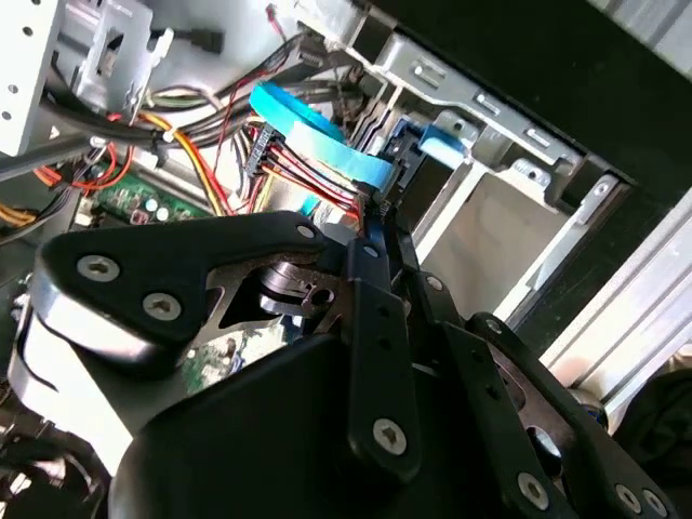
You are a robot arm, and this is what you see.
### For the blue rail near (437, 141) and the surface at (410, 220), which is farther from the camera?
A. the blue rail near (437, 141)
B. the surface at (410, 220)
B

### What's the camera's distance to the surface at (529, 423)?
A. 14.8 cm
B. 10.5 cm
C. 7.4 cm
B

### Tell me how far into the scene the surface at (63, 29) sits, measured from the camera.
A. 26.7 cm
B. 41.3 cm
A

